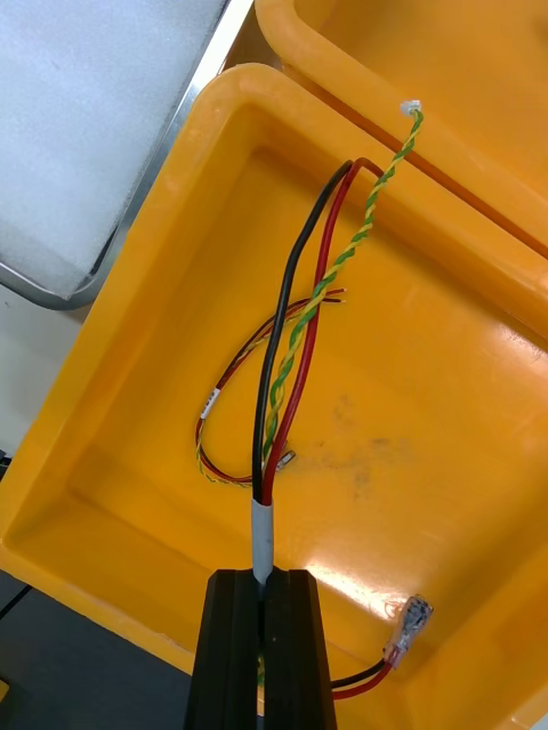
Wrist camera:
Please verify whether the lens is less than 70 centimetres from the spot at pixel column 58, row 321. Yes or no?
Yes

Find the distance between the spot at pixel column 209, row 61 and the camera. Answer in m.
0.224 metres

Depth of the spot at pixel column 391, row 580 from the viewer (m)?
0.321 metres

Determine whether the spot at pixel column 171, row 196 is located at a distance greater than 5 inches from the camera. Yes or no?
Yes

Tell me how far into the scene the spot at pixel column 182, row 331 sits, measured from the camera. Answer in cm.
28.2 centimetres

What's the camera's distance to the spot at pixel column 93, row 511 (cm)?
31.8 centimetres

